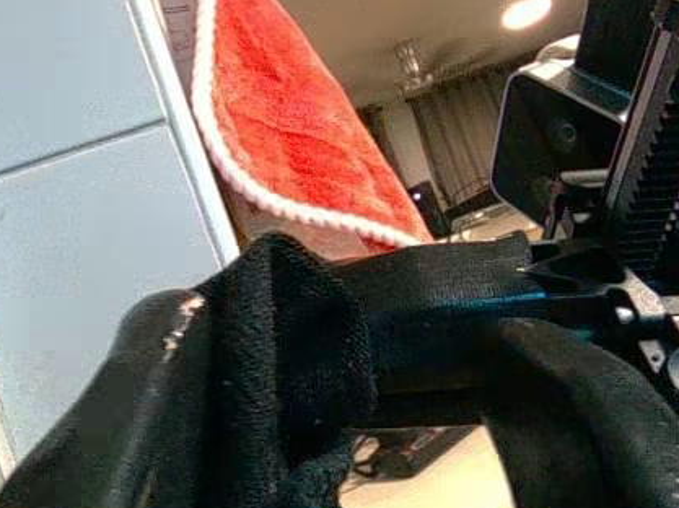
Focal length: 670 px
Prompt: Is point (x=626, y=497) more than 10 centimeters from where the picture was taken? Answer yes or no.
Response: no

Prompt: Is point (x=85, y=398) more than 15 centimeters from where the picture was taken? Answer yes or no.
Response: no

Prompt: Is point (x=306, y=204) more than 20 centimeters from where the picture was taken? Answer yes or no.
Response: yes

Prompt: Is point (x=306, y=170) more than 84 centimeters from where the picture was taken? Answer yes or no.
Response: no

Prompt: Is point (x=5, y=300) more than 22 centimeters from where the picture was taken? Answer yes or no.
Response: yes

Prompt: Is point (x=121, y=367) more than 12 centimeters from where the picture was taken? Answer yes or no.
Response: no

